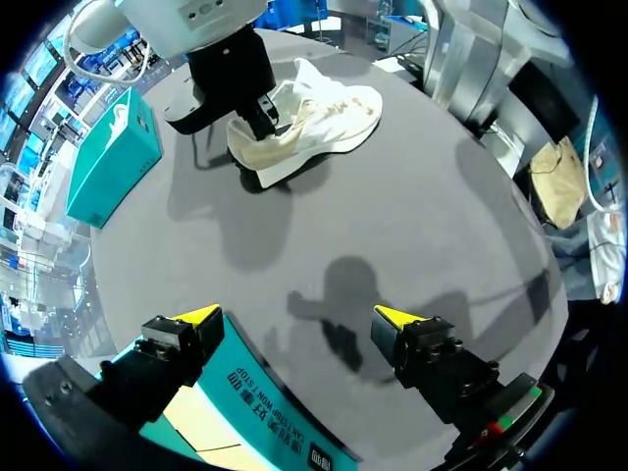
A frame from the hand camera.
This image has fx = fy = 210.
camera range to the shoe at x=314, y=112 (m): 0.249
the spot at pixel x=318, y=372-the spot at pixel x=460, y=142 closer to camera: spot at pixel x=318, y=372
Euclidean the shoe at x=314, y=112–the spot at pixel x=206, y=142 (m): 0.268
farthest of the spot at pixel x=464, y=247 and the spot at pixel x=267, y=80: spot at pixel x=464, y=247
